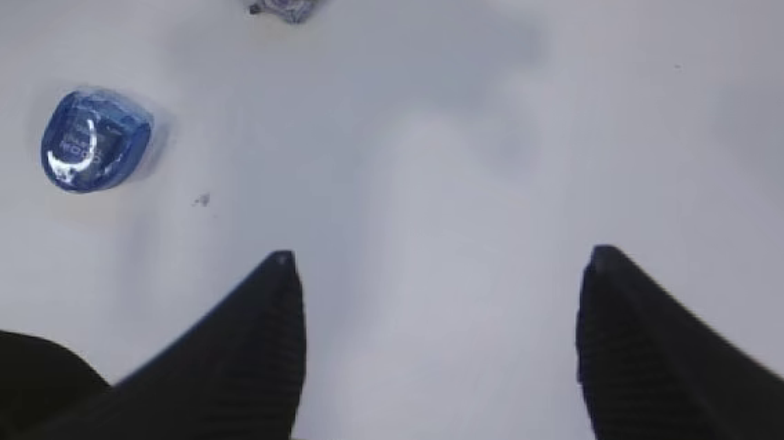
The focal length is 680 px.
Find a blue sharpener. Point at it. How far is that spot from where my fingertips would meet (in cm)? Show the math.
Where the fingertips would meet: pixel (437, 267), depth ~ 12.1 cm
Blue sharpener: pixel (90, 140), depth ~ 28.7 cm
Forward = object depth - fingertip depth = 28.7 - 12.1 = 16.6 cm
Right of the fingertips ~ -14.7 cm
Down from the fingertips ~ -2.0 cm
Straight-line distance = sqrt(forward**2 + right**2 + down**2) = sqrt(16.6**2 + (-14.7)**2 + (-2.0)**2) = 22.3 cm
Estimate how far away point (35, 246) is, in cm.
30.3
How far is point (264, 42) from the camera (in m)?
0.310
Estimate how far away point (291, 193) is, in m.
0.309
